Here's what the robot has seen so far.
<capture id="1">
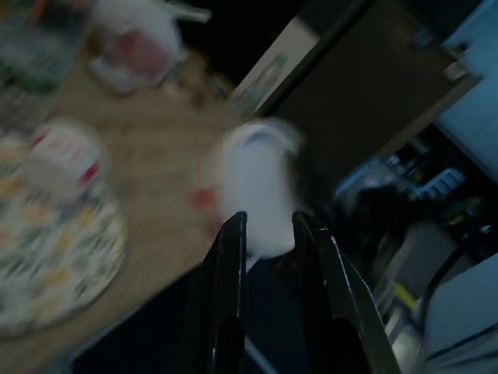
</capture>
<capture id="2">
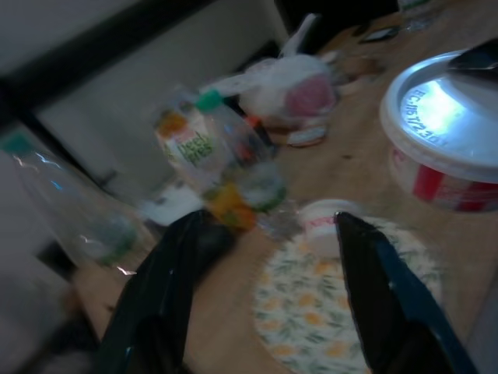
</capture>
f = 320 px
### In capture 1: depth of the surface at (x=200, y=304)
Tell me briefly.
Approximately 0.070 m.

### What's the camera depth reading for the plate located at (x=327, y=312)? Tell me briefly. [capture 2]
About 0.285 m.

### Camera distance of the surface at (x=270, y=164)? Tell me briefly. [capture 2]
Somewhere near 0.367 m.

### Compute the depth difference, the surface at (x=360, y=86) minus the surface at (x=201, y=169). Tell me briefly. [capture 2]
0.226 m farther.

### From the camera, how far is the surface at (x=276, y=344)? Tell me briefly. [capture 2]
The surface at (x=276, y=344) sits about 0.285 m away.

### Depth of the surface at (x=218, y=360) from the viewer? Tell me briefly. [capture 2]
Close to 0.305 m.

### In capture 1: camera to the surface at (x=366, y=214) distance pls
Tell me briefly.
Somewhere near 0.221 m.

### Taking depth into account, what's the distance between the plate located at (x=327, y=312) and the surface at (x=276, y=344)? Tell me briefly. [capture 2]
They're about 0.054 m apart.

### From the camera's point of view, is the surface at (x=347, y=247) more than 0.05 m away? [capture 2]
yes

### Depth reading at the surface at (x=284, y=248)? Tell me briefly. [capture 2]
Around 0.370 m.

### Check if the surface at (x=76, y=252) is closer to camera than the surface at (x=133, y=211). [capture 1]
yes

